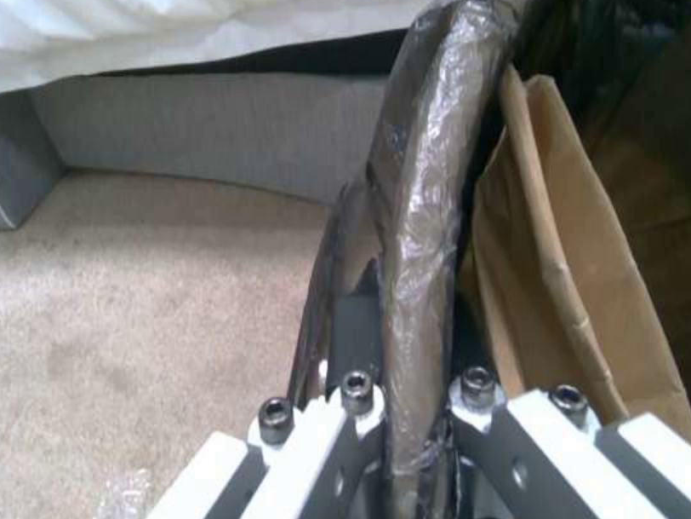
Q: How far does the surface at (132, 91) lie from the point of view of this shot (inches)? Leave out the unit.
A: 23.6
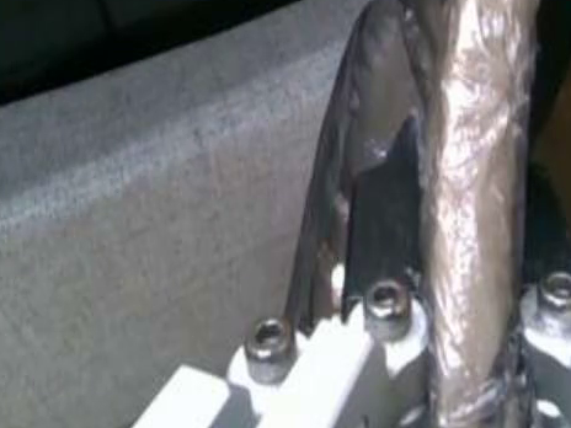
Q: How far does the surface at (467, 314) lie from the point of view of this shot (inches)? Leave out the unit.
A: 3.6
